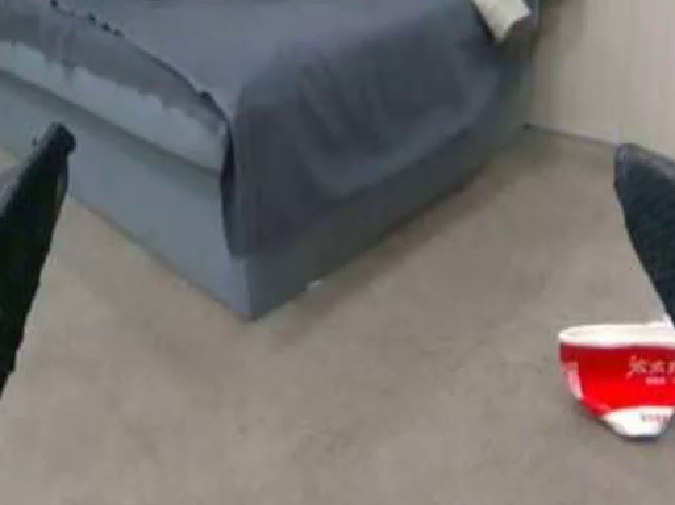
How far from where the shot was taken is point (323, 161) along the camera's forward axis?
0.837m

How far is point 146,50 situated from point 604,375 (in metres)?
0.631

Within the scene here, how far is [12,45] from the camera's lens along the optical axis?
1203 millimetres

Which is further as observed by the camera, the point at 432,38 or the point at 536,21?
the point at 536,21

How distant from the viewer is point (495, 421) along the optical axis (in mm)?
727

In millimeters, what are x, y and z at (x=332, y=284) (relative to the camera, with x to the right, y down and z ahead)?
(-10, 34, 955)

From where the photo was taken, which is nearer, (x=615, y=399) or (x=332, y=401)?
(x=615, y=399)

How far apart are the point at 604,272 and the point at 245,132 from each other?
1.744 feet

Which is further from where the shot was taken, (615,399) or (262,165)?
(262,165)

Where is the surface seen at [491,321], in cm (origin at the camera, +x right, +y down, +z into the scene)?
(20.0, 6.6, 86.5)

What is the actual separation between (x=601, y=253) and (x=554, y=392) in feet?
0.932

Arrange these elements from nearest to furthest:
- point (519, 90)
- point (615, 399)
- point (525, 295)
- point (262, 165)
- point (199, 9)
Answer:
1. point (615, 399)
2. point (262, 165)
3. point (525, 295)
4. point (199, 9)
5. point (519, 90)

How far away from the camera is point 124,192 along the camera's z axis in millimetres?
1056

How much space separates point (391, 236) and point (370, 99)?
0.716 feet

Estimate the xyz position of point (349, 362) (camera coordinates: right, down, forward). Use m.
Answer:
(0.013, 0.101, 0.816)

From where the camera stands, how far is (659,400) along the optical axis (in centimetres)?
68.6

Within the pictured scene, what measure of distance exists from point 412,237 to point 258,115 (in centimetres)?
37.7

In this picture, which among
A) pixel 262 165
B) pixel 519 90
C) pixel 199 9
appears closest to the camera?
pixel 262 165

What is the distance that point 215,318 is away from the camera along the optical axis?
0.910 meters

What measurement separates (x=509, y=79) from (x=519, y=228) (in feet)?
0.751

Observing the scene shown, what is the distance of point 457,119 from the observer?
1024mm

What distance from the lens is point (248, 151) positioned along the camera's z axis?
743mm

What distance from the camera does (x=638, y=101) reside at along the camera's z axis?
1183mm
